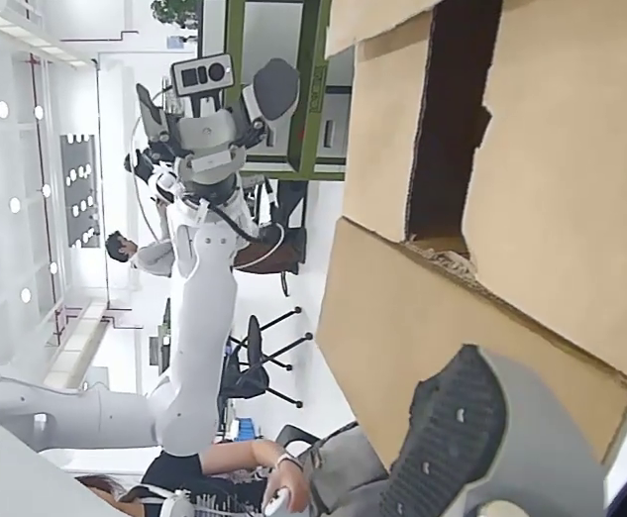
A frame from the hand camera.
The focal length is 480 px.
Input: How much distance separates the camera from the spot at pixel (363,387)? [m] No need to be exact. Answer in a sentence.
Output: The range from the camera to the spot at pixel (363,387) is 0.34 metres.
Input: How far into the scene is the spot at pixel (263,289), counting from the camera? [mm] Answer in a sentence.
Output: The distance between the lens and the spot at pixel (263,289) is 4677 millimetres.
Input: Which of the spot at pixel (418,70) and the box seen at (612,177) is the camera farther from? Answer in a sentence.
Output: Of the spot at pixel (418,70) and the box seen at (612,177), the one farther from the camera is the spot at pixel (418,70).
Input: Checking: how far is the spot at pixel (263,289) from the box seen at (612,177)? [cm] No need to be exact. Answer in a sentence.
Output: The direct distance between the spot at pixel (263,289) and the box seen at (612,177) works out to 456 centimetres.
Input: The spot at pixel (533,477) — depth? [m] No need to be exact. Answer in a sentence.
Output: The distance between the lens and the spot at pixel (533,477) is 0.08 metres.
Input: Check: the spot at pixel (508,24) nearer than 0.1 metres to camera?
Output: nope
